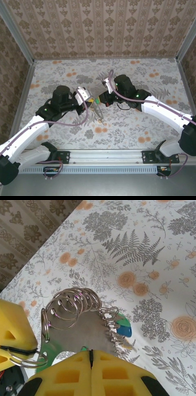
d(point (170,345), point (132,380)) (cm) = 23.8
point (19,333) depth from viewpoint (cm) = 8.8
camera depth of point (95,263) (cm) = 41.1
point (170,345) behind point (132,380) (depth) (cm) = 20.8
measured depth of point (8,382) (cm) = 37.2
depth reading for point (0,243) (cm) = 54.0
